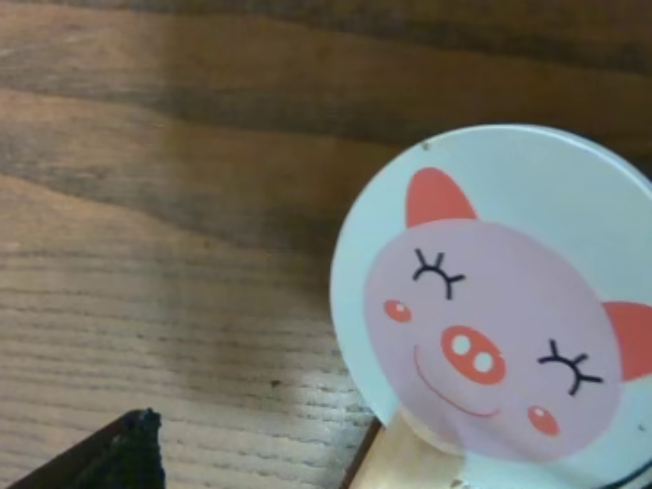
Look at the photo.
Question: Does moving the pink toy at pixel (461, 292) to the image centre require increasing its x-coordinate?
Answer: no

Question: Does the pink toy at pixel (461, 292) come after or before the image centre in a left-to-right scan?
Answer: after

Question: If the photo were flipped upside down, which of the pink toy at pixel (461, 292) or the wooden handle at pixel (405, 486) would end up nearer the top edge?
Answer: the wooden handle

